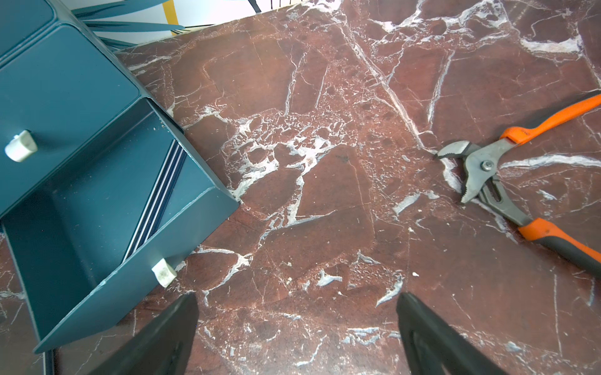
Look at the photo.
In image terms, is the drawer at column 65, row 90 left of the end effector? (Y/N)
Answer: Y.
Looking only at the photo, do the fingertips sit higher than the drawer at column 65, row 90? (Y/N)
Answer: N.
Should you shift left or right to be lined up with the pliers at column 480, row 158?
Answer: Right, as far as I can tell.
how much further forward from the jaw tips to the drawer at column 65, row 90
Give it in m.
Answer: Around 0.128m forward.
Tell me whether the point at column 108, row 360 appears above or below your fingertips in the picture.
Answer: The point at column 108, row 360 appears below the fingertips in the picture.
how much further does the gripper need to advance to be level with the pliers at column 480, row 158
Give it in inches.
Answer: 5.8in ahead.
